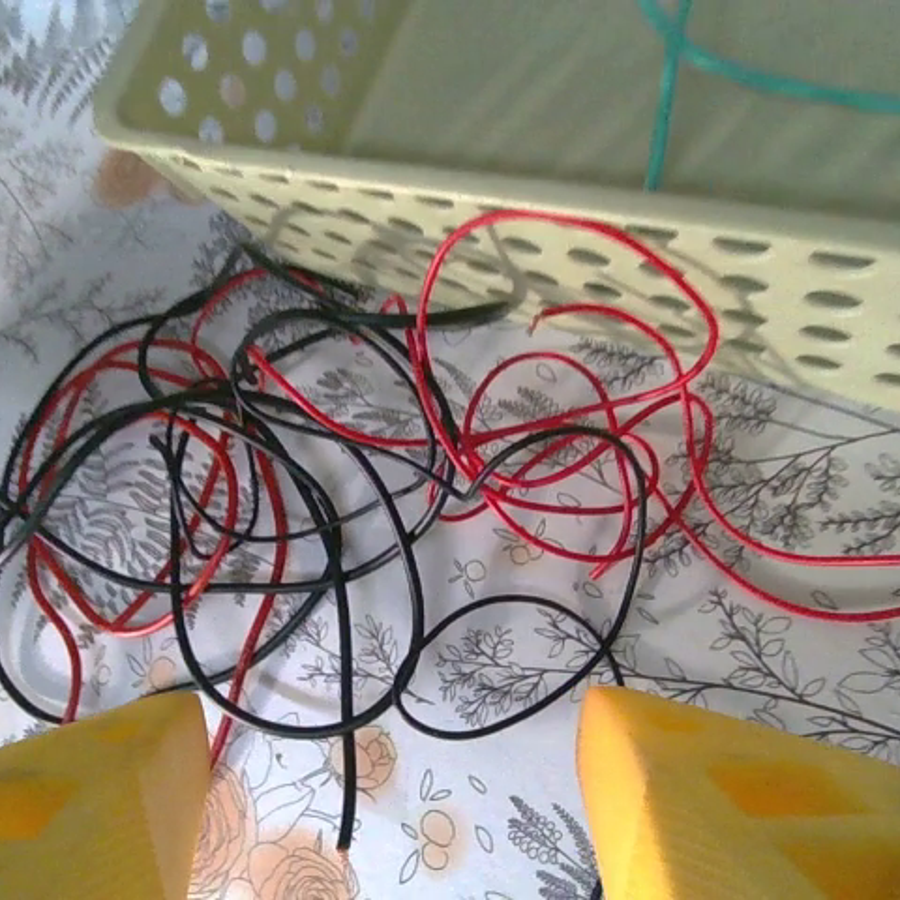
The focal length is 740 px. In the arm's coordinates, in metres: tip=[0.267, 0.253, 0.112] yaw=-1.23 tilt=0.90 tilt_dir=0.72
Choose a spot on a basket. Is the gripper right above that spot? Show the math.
Basket: pixel (567, 235)
Where the gripper would land: (561, 729)
Offset right in the picture ≈ 0.026 m
Offset up in the picture ≈ 0.088 m
Picture right, in the arm's axes = (cos(yaw), sin(yaw)) = (cos(-1.23), sin(-1.23)) = (0.334, -0.942)
Picture up, in the arm's axes = (-sin(yaw), cos(yaw)) = (0.942, 0.334)
Move = offset right · picture right + offset up · picture up = 0.026 · (0.334, -0.942) + 0.088 · (0.942, 0.334) = (0.092, 0.005) m
Goal = tip + move = (0.267, 0.253) + (0.092, 0.005) = (0.359, 0.258) m
Length of the move = √(0.092² + 0.005²) = 0.092 m
Lined up (within 0.02 m)? 0.092 ≥ 0.02, so no
